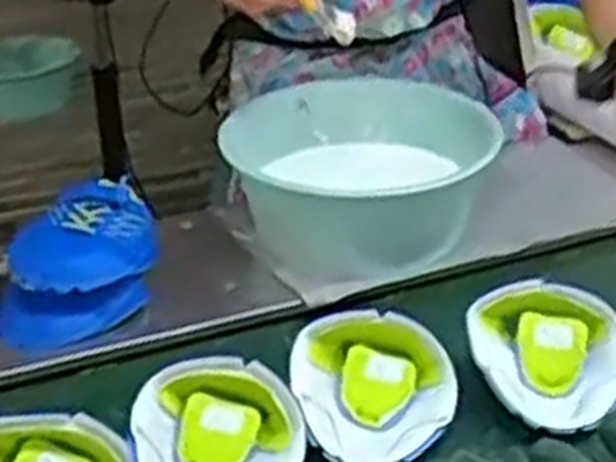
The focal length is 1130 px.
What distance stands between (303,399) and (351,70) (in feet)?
1.80

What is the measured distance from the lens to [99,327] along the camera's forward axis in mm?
1149

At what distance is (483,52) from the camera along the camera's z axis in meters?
1.61

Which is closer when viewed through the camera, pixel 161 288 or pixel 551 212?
pixel 161 288

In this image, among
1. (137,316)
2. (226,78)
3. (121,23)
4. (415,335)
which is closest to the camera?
(415,335)

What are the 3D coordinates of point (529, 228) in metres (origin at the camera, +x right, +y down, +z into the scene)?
(0.281, -0.003, 1.429)

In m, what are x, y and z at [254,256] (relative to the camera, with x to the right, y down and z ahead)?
(-0.062, 0.029, 1.298)

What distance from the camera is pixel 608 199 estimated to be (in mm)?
1412

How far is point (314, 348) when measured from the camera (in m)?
1.05

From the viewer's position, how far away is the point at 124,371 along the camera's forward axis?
113.7 cm

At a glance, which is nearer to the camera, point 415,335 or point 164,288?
point 415,335

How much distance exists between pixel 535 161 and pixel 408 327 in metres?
0.47

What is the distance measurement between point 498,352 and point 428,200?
0.26 metres

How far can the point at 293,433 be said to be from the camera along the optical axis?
98.1cm

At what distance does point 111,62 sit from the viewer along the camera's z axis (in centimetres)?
254.9

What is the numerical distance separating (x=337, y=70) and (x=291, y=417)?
1.853 ft

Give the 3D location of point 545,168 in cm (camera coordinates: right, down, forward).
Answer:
(29.9, -7.9, 142.1)

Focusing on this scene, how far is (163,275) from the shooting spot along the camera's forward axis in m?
1.28

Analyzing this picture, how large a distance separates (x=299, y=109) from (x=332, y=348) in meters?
0.43

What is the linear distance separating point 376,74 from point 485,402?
1.794ft

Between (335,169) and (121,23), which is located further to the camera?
(121,23)

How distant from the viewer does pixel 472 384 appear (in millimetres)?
1027

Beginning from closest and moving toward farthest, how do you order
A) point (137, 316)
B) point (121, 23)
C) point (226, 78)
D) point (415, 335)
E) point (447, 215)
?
point (415, 335), point (137, 316), point (447, 215), point (226, 78), point (121, 23)
